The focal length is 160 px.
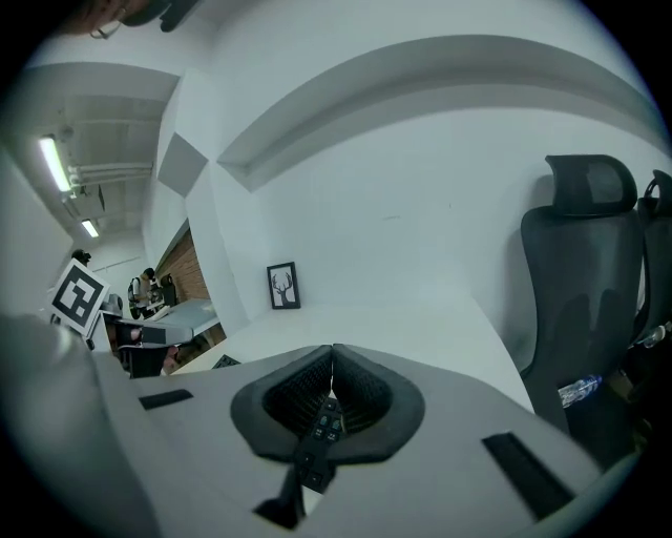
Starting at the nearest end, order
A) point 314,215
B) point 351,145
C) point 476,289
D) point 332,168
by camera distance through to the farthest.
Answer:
1. point 476,289
2. point 351,145
3. point 332,168
4. point 314,215

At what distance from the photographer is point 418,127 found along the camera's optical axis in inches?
13.29

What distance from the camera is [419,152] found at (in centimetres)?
36.1

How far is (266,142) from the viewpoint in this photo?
1.705 ft

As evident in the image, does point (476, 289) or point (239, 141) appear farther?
point (239, 141)

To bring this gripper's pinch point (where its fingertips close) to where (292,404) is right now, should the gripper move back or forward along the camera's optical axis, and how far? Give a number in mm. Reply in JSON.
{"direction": "back", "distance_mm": 40}

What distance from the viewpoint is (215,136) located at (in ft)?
1.528

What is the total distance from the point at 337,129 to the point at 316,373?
623 mm

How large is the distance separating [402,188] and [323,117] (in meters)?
0.378

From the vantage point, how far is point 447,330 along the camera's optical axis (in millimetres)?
314

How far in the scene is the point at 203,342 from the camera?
1.670 metres

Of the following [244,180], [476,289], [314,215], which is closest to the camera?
[476,289]

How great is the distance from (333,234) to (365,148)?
0.982ft

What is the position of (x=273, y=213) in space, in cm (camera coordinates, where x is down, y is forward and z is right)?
(-22.0, 63.7, -26.4)

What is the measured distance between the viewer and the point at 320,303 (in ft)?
2.114

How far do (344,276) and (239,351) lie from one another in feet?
1.402

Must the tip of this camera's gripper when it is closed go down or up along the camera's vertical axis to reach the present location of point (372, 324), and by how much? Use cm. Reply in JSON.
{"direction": "down", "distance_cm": 11.7}

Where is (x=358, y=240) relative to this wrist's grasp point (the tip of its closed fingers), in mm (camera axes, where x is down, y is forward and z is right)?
(-135, 404, 84)

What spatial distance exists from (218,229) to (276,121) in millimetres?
455

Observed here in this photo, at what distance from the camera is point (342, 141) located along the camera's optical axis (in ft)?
1.442

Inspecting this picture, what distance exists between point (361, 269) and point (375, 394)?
0.475 m

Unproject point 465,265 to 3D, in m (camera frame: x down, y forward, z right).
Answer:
(0.001, 0.384, 0.379)

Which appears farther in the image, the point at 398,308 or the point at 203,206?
the point at 203,206

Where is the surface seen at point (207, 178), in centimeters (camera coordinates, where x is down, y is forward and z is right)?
(-36.6, 51.0, -53.7)

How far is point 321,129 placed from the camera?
45.2 cm

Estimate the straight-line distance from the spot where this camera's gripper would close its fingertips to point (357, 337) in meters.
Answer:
0.323

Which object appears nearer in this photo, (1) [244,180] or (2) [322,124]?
(2) [322,124]
